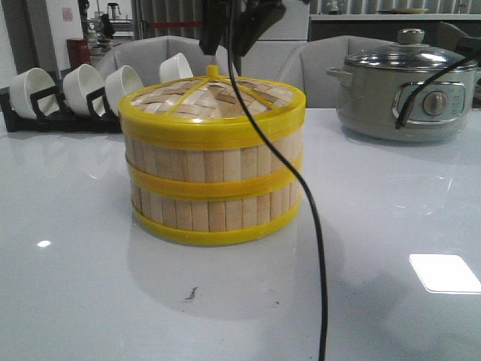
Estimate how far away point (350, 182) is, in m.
0.555
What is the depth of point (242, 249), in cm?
40.4
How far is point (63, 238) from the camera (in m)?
0.422
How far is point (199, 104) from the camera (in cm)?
38.0
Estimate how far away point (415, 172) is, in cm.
58.7
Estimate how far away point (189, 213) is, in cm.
38.9
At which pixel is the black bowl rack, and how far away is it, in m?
(52, 112), 0.853 m
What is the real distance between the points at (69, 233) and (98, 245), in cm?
4.7
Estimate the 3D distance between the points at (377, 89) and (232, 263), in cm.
45.3
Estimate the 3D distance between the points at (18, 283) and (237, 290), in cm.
20.9
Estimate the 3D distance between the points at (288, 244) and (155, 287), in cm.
15.0
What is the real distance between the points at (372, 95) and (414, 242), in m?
0.348
